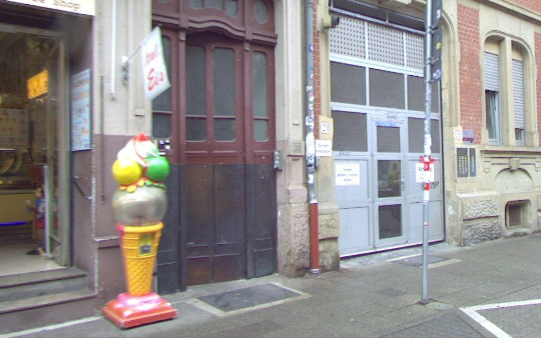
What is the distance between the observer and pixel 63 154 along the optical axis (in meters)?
5.56

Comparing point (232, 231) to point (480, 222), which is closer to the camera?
point (232, 231)

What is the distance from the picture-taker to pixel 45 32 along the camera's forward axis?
18.5 ft

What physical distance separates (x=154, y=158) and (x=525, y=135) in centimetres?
861

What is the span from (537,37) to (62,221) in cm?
1011

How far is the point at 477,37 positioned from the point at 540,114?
277 centimetres

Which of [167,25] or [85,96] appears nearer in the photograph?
[85,96]

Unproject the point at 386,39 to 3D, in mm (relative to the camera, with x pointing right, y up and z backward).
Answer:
(1844, 1980, -8222)

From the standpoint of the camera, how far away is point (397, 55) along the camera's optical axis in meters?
8.39

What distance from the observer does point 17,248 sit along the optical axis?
739 centimetres

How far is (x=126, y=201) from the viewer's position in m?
4.71

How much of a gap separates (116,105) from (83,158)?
0.62 metres

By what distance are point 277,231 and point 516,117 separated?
6.62 metres

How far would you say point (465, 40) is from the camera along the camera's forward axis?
9213mm

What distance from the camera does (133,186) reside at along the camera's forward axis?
4754 mm

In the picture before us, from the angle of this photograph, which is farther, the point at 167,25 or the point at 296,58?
the point at 296,58

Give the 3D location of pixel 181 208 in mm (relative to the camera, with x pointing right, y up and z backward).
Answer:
(-982, -424, -5912)

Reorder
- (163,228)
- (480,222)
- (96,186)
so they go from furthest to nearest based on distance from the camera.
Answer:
1. (480,222)
2. (163,228)
3. (96,186)

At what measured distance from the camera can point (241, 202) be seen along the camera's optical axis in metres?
6.46

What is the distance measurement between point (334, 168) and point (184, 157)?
230cm

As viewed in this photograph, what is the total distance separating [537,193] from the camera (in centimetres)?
1056

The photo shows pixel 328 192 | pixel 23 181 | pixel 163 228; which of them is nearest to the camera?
pixel 163 228

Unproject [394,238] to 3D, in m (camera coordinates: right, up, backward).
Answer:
(1.96, -1.05, -8.25)
